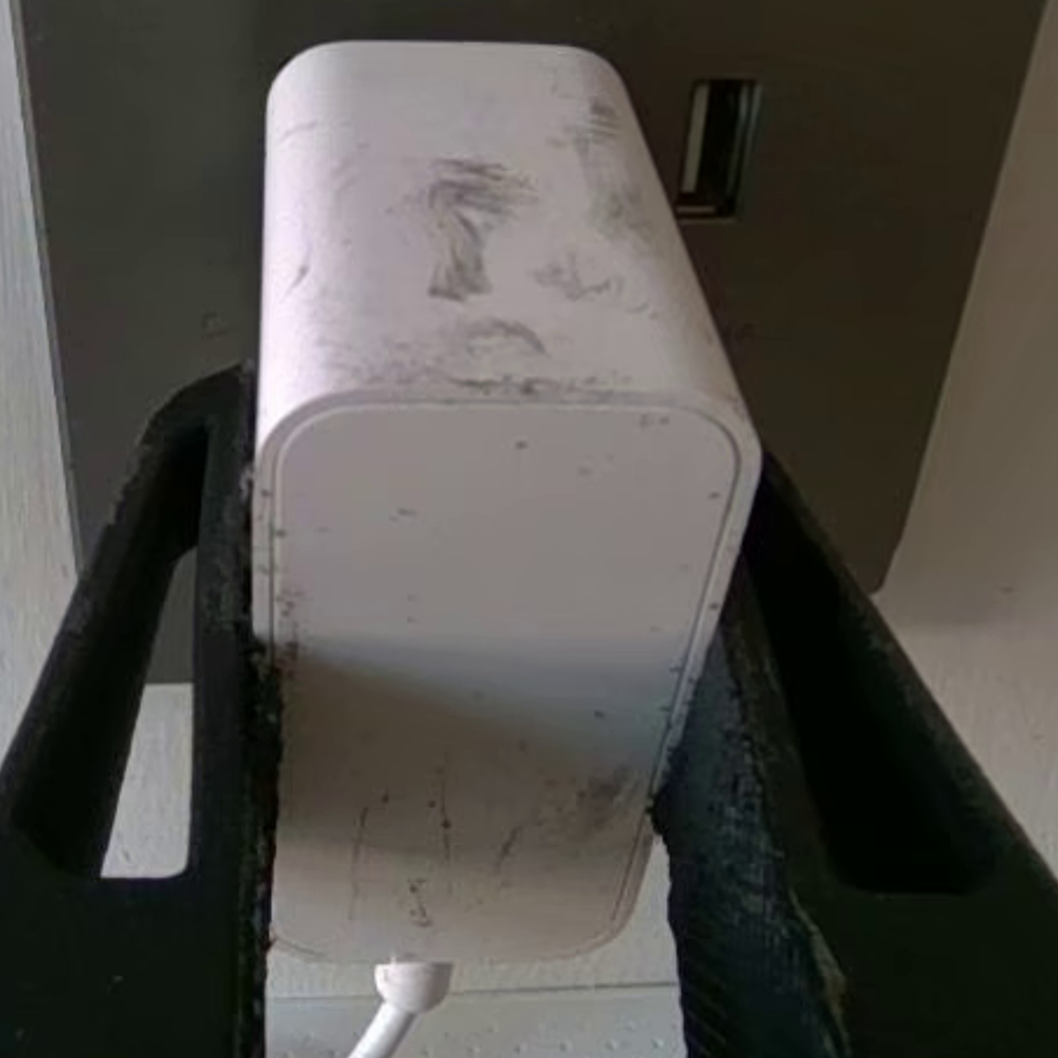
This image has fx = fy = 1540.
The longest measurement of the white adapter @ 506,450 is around 7.0 centimetres.
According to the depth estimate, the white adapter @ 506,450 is 8.9 centimetres from the camera.
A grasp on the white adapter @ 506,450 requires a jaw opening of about 2.9 centimetres.
